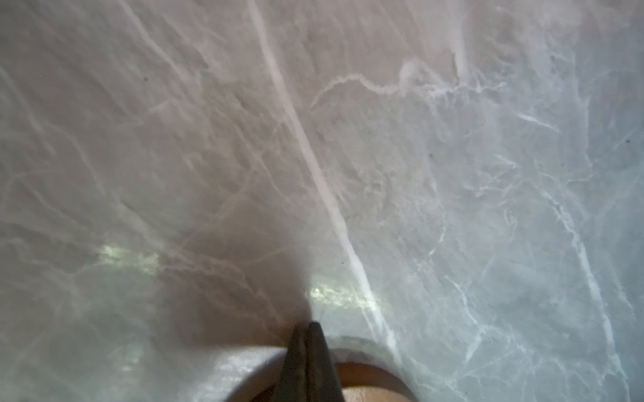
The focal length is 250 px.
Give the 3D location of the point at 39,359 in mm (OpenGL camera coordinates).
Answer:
(-85, -45, -72)

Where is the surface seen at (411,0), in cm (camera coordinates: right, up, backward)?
(3.2, 6.8, -9.1)

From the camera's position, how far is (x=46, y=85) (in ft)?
0.20

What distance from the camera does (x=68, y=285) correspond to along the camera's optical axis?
7.1 cm

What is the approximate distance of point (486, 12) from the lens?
101 millimetres

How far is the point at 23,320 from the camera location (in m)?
0.07

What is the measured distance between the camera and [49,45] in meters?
0.06

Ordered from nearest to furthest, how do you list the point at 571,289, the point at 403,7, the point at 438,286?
1. the point at 403,7
2. the point at 438,286
3. the point at 571,289

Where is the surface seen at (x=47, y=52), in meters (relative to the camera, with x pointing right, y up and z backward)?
(-0.073, 0.037, -0.061)

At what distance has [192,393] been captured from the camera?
0.09 metres

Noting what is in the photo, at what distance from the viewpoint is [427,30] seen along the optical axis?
0.09 m

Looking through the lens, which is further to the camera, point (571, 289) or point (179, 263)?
point (571, 289)

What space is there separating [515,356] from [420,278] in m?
0.08

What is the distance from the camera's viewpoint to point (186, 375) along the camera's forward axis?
0.286 feet

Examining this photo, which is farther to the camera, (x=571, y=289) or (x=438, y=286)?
(x=571, y=289)

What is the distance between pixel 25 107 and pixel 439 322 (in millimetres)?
164

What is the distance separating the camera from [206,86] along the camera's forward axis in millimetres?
74

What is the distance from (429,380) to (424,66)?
0.13 metres

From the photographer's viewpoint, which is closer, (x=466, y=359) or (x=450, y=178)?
(x=450, y=178)

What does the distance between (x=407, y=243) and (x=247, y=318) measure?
0.07 meters

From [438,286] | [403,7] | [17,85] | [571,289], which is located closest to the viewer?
[17,85]

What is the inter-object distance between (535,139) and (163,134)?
0.15 metres

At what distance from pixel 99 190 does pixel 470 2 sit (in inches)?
5.65
